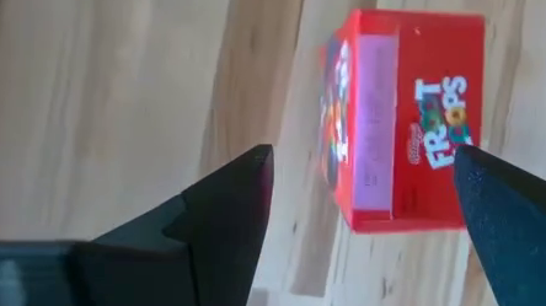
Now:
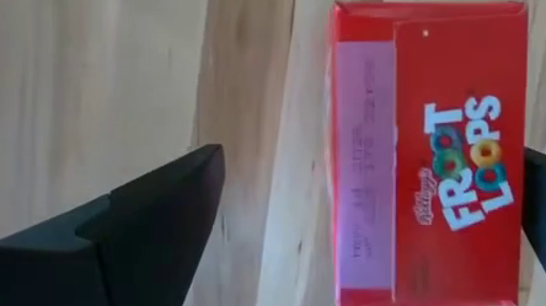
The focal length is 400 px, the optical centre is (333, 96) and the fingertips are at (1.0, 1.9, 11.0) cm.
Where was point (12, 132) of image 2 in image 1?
[42, 127]
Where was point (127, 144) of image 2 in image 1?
[146, 135]
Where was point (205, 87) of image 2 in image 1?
[220, 85]
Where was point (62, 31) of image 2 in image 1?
[97, 34]
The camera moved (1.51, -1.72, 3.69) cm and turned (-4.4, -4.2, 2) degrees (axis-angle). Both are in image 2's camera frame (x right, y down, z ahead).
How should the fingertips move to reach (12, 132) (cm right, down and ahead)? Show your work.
Match in image 1: (42, 127)
Lens distortion: small
With the camera's turn undone = (42, 127) rotated by (4.4, 4.2, -2) degrees = (86, 105)
Disparity in x = 86 - 12 = 74 px
Pixels from centre = 86 - 333 = -247 px
Depth = (focal length × move right - pixels from centre × move ahead) / disparity = (400 × 1.51 - (-247) × 3.69) / 74 = (604 - (-911.43)) / 74 = 1515.43 / 74 = 20.5 cm
Right of the camera ≈ -16.7 cm
Down from the camera ≈ 1.9 cm
From the fingertips = (right, down, depth) - fingertips = (-16.7, 1.9, 20.5) - (1.0, 1.9, 11.0) = (-17.7, 0.0, 9.5) cm
Between the fingers? no
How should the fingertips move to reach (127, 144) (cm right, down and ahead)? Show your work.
Match in image 1: (146, 135)
Lens distortion: small
With the camera's turn undone = (146, 135) rotated by (4.4, 4.2, -2) degrees = (182, 109)
Disparity in x = 182 - 127 = 55 px
Pixels from centre = 182 - 333 = -151 px
Depth = (focal length × move right - pixels from centre × move ahead) / disparity = (400 × 1.51 - (-151) × 3.69) / 55 = (604 - (-557.19)) / 55 = 1161.19 / 55 = 21.1 cm
Right of the camera = (x - centre x) × depth / focal length = (127 - 333) × 21.1 / 400 = -10.9 cm
Down from the camera = (y - centre y) × depth / focal length = (144 - 96) × 21.1 / 400 = 2.5 cm
From the fingertips = (right, down, depth) - fingertips = (-10.9, 2.5, 21.1) - (1.0, 1.9, 11.0) = (-11.9, 0.6, 10.1) cm
Between the fingers? no
